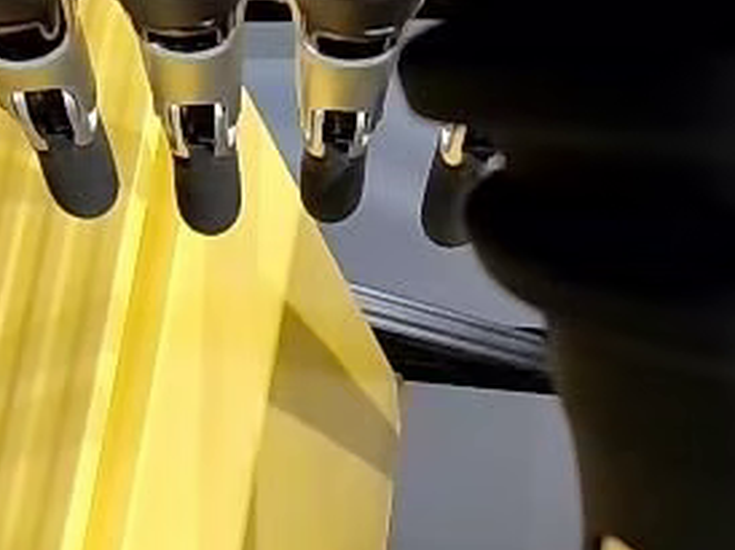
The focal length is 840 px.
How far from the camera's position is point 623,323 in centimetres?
6.2

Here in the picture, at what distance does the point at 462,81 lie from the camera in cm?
6.7

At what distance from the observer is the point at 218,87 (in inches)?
5.77

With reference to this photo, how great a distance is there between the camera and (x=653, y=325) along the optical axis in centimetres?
6.1

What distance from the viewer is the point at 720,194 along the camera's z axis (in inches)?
2.27

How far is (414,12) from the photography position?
12.7 cm

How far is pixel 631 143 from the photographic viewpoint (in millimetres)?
59

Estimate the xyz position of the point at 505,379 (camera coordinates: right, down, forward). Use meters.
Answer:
(0.096, 0.075, 0.601)

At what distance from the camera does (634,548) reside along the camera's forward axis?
0.071 m

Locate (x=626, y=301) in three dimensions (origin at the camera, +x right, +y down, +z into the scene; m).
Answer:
(0.018, 0.002, 0.061)

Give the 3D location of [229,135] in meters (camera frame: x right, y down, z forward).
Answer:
(-0.026, -0.026, 0.163)

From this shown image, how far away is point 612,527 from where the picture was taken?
0.073 m
